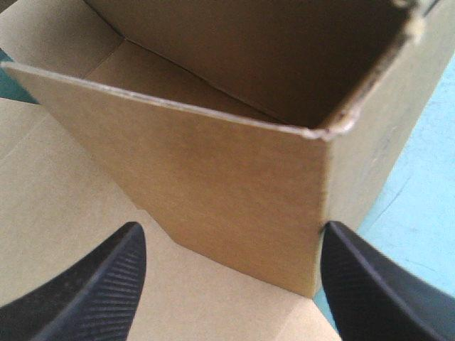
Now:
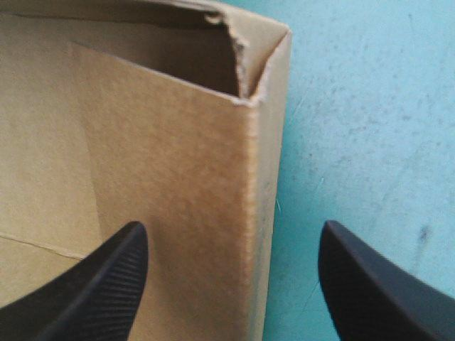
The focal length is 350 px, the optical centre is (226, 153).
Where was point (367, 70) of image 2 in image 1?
out of view
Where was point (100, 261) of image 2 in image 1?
on the gripper
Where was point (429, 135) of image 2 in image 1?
out of view
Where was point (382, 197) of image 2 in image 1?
out of view
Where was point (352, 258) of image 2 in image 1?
on the gripper
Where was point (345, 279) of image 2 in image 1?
on the gripper
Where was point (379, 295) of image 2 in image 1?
on the gripper
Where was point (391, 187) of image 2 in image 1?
out of view
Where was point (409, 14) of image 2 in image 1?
out of view
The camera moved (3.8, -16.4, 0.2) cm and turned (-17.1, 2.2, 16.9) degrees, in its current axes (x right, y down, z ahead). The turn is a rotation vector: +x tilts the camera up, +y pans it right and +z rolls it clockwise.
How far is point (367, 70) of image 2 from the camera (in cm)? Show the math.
Same point in image 1: out of view, so can't triangulate
Depth by eye ≈ 24.9 cm
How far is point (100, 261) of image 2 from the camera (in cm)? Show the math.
Same point in image 1: it moves with the camera, so can't triangulate
Depth by eye ≈ 9.1 cm
